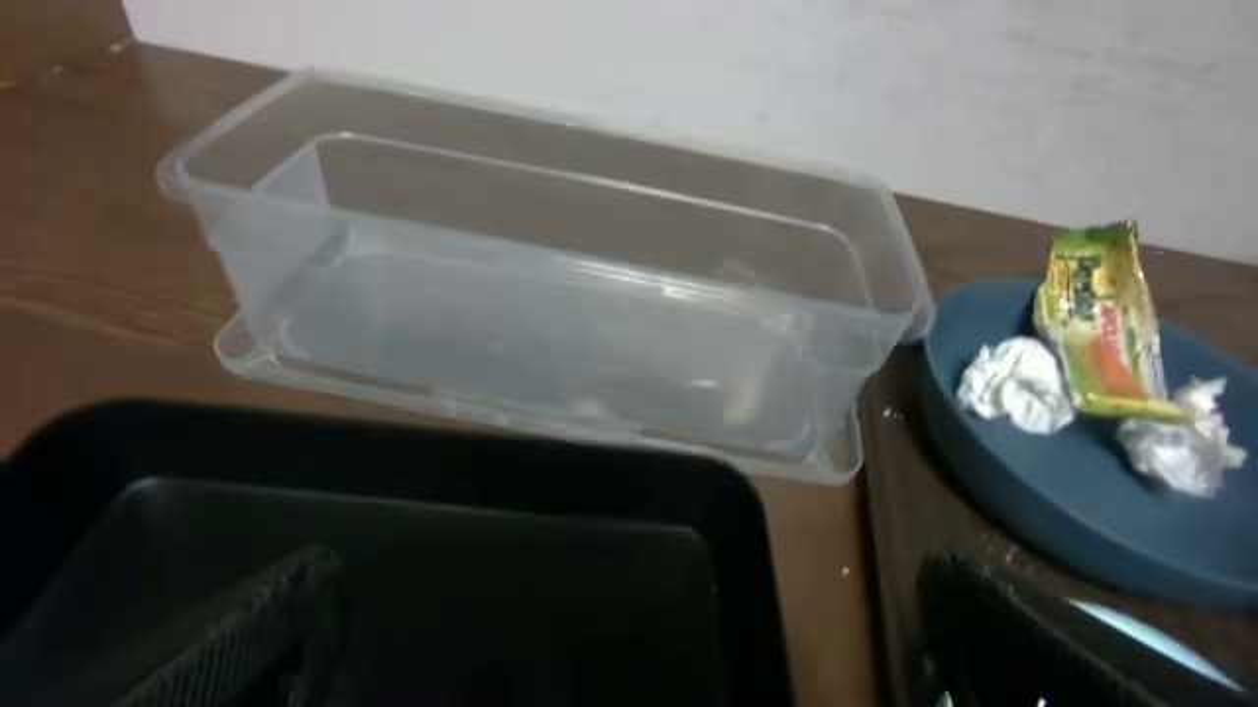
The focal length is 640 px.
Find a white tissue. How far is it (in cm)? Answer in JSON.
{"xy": [1011, 380], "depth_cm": 34.5}
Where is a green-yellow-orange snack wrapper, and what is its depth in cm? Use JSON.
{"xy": [1093, 303], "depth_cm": 36.9}
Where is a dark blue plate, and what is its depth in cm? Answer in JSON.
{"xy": [1054, 501], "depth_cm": 26.7}
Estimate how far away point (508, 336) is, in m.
0.285
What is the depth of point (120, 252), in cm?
36.9
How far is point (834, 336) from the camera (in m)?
0.257
